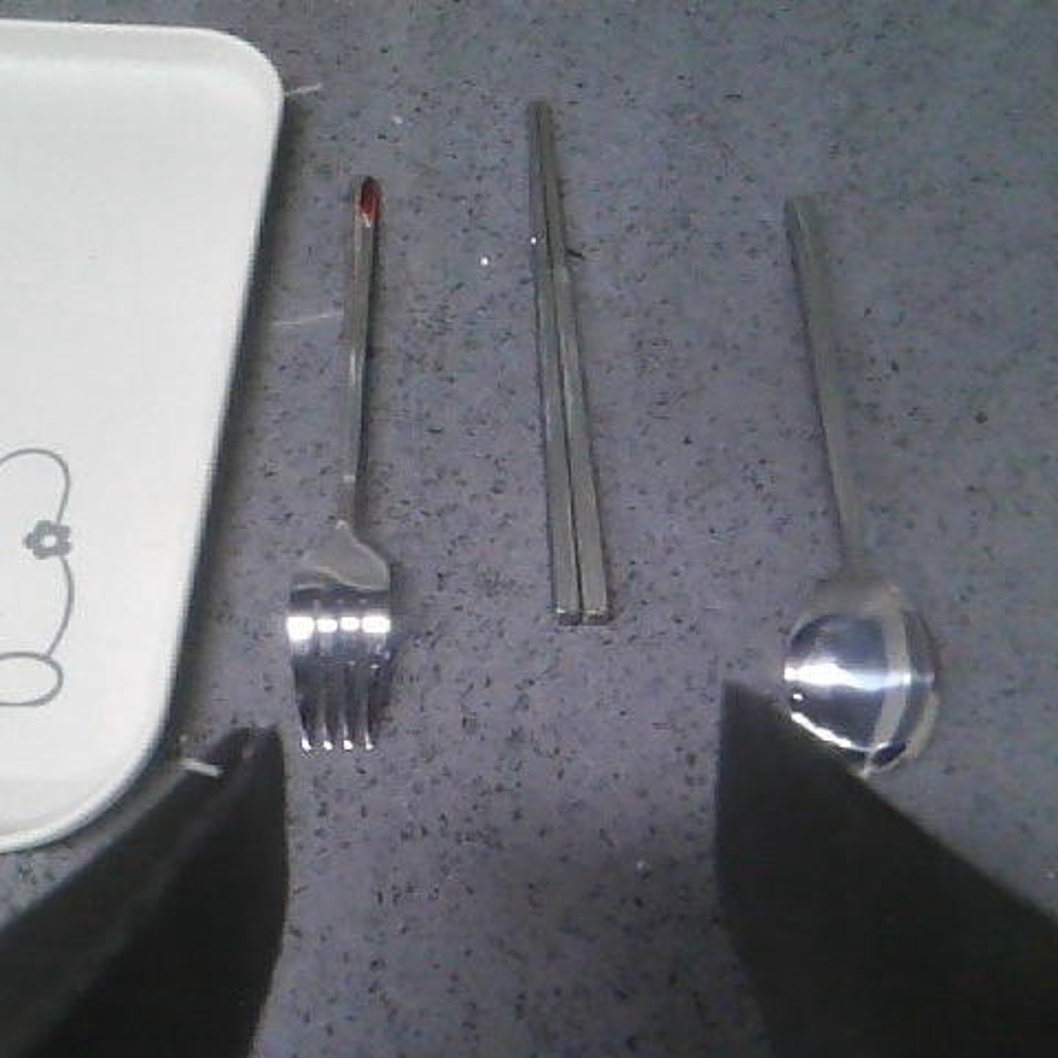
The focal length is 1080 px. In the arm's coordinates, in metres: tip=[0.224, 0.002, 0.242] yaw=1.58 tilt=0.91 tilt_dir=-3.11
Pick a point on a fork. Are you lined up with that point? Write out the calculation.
Fork: at (340, 600)
Going straight down, the gripper lands at: (533, 985)
Error right in the picture ~ -0.046 m
Error up in the picture ~ 0.089 m
Picture right, in the arm's axes = (cos(yaw), sin(yaw)) = (cos(1.58), sin(1.58)) = (-0.009, 1.000)
Picture up, in the arm's axes = (-sin(yaw), cos(yaw)) = (-1.000, -0.009)
Move = error right * picture right + error up * picture up = -0.046 * (-0.009, 1.000) + 0.089 * (-1.000, -0.009) = (-0.089, -0.047) m
Goal = tip + move = (0.224, 0.002) + (-0.089, -0.047) = (0.135, -0.045) m
Length of the move = sqrt((-0.089)**2 + (-0.047)**2) = 0.101 m
Lined up (within 0.02 m)? 0.101 >= 0.02, so no
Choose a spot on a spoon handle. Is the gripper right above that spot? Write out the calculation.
Spoon handle: at (799, 214)
Going straight down, the gripper lands at: (533, 985)
Error right in the picture ~ 0.090 m
Error up in the picture ~ 0.221 m
Picture right, in the arm's axes = (cos(yaw), sin(yaw)) = (cos(1.58), sin(1.58)) = (-0.009, 1.000)
Picture up, in the arm's axes = (-sin(yaw), cos(yaw)) = (-1.000, -0.009)
Move = error right * picture right + error up * picture up = 0.090 * (-0.009, 1.000) + 0.221 * (-1.000, -0.009) = (-0.222, 0.088) m
Goal = tip + move = (0.224, 0.002) + (-0.222, 0.088) = (0.002, 0.090) m
Length of the move = sqrt((-0.222)**2 + 0.088**2) = 0.239 m
Lined up (within 0.02 m)? 0.239 >= 0.02, so no
